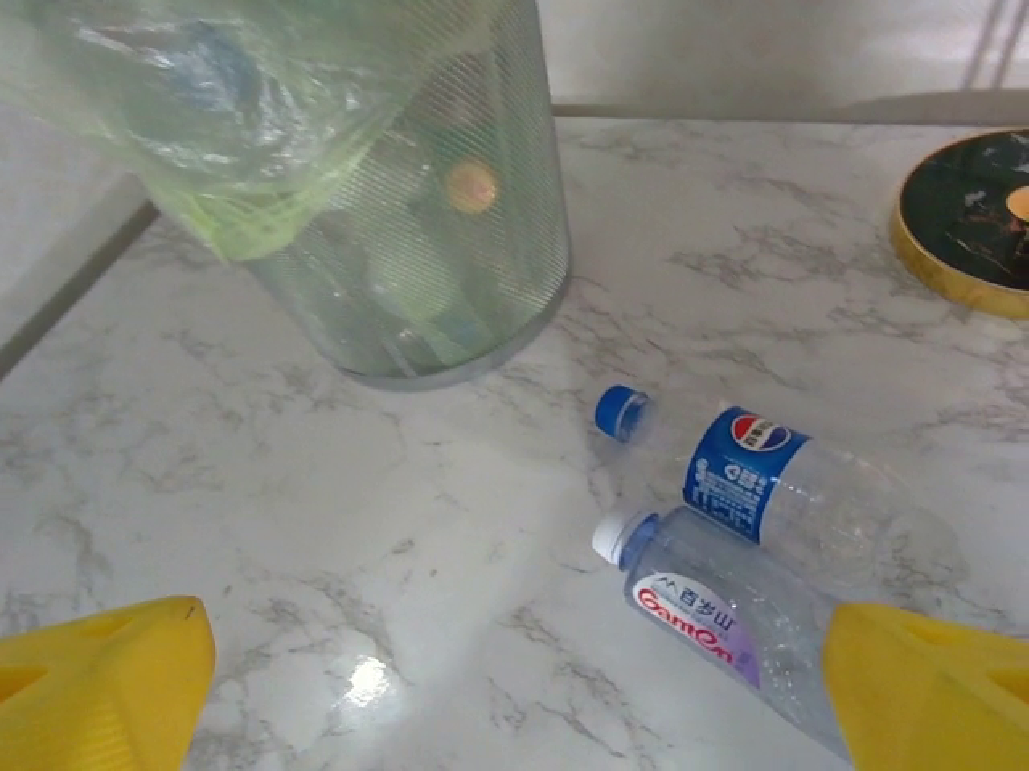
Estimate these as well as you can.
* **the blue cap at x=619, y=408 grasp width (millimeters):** 26
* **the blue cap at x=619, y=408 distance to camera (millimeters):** 356
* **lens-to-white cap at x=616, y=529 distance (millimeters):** 307
